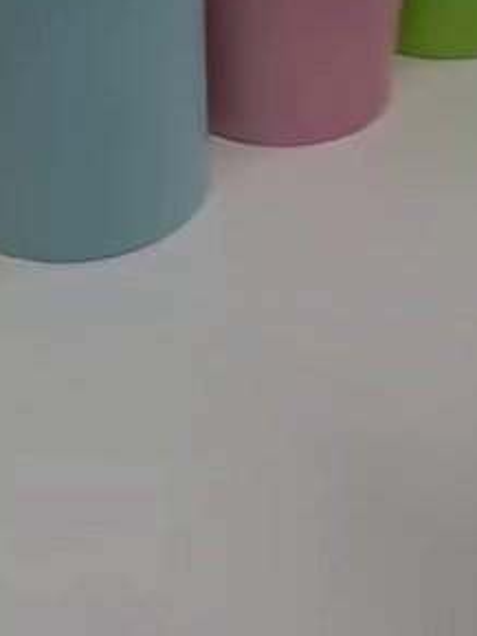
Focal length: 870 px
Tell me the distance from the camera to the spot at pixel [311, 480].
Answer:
approximately 357 mm
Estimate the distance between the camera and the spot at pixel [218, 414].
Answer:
approximately 386 mm
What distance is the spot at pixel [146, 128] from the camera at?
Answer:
approximately 431 mm
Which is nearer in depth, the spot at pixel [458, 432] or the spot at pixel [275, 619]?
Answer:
the spot at pixel [275, 619]
